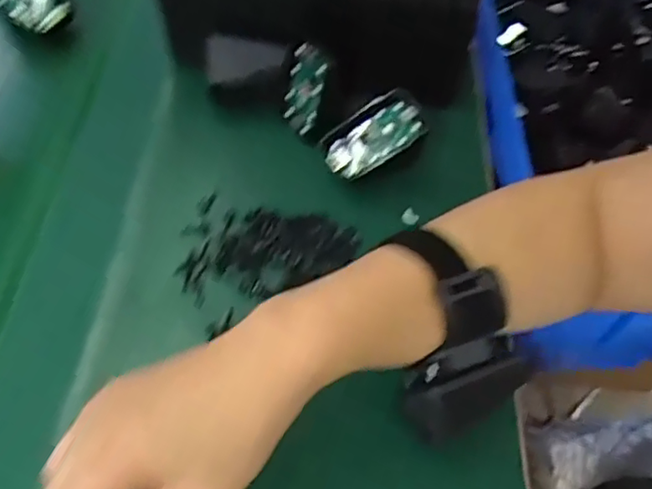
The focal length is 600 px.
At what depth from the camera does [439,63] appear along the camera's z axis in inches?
19.04

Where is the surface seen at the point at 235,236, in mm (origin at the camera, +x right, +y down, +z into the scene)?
(-59, -5, 392)

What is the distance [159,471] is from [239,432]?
33 mm

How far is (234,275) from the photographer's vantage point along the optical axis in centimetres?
37.8

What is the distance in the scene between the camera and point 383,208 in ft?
1.353

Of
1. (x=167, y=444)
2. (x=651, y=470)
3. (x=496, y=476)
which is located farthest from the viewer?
(x=651, y=470)

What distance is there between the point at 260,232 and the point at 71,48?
0.938ft

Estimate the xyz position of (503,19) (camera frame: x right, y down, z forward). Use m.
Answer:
(0.213, -0.269, 0.719)

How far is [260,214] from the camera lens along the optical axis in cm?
39.5

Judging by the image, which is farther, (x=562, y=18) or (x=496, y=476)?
(x=562, y=18)

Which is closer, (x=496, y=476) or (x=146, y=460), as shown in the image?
(x=146, y=460)

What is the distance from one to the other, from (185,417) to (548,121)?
21.70 inches

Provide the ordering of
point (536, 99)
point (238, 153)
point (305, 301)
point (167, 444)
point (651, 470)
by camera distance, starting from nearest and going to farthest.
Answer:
point (167, 444) → point (305, 301) → point (651, 470) → point (238, 153) → point (536, 99)

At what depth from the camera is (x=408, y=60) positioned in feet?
1.582

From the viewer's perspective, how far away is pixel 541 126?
647 mm

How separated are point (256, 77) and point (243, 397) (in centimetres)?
26.3

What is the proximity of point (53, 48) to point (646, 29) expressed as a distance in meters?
0.620

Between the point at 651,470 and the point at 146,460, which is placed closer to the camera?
the point at 146,460

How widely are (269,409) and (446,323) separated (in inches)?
3.58

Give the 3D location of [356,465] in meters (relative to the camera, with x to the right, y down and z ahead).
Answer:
(0.016, 0.117, 0.317)

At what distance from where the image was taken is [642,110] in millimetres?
629

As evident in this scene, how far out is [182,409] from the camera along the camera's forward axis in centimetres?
22.4

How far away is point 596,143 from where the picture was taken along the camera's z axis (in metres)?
0.639
